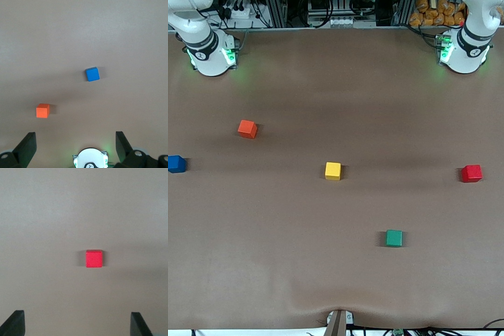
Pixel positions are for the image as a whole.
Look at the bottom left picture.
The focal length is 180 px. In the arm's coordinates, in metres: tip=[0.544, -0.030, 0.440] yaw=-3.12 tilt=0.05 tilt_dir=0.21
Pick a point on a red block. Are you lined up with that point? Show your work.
Red block: at (94, 259)
Going straight down, the gripper lands at: (92, 262)
Gap right in the picture ~ 0.008 m
Gap up in the picture ~ 0.010 m
Picture right, in the arm's axes = (cos(yaw), sin(yaw)) = (cos(-3.12), sin(-3.12)) = (-1.000, -0.022)
Picture up, in the arm's axes = (-sin(yaw), cos(yaw)) = (0.022, -1.000)
Move = gap right * picture right + gap up * picture up = 0.008 * (-1.000, -0.022) + 0.010 * (0.022, -1.000) = (-0.008, -0.010) m
Goal = tip + move = (0.544, -0.030) + (-0.008, -0.010) = (0.536, -0.040) m
Distance to move = sqrt((-0.008)**2 + (-0.010)**2) = 0.013 m
Lined up (within 0.02 m)? 0.013 < 0.02, so yes
